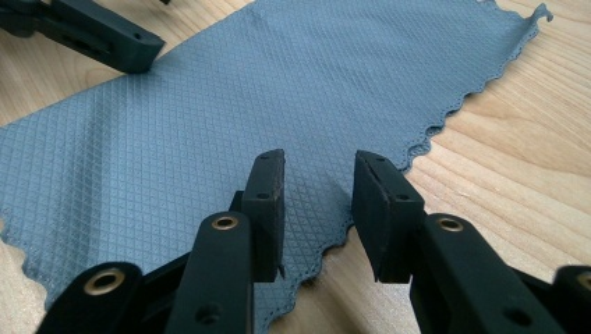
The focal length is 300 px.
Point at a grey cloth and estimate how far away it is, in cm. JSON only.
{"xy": [322, 80], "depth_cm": 14.4}
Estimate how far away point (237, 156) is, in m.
0.109
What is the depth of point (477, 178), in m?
0.118
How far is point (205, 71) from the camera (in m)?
0.146
